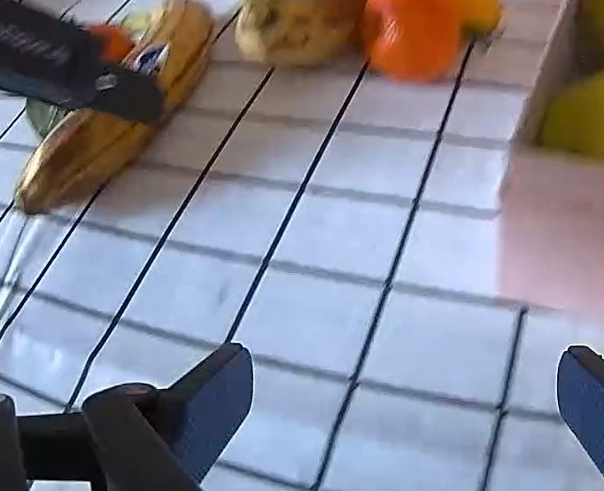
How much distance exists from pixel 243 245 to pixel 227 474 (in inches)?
3.62

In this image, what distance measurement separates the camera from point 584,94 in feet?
0.62

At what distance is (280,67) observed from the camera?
0.33 m

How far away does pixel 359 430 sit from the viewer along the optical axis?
19.7cm

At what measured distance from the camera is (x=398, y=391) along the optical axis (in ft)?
0.67

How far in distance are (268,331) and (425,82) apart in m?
0.14

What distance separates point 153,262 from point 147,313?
0.079 feet

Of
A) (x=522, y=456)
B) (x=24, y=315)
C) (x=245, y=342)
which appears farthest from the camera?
(x=24, y=315)

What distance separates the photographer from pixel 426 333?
0.21 m

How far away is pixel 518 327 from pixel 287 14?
16.7 centimetres

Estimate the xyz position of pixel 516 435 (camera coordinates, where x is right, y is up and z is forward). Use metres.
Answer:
(0.062, -0.058, 0.184)

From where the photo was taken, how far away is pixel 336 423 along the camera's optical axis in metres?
0.20

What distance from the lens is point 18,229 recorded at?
11.38 inches

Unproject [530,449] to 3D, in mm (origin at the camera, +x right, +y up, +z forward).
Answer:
(65, -61, 180)

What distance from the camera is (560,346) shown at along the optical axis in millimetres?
200

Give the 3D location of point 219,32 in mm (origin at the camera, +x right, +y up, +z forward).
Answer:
(-50, 120, 362)

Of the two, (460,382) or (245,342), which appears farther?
(245,342)

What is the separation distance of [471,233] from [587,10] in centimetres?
10.2

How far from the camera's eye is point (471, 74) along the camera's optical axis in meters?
0.30

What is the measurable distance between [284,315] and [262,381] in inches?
1.05

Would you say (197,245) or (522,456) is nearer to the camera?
(522,456)

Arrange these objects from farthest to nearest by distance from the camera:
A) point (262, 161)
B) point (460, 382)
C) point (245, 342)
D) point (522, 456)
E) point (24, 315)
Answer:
point (262, 161)
point (24, 315)
point (245, 342)
point (460, 382)
point (522, 456)

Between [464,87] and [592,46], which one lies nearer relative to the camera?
[592,46]
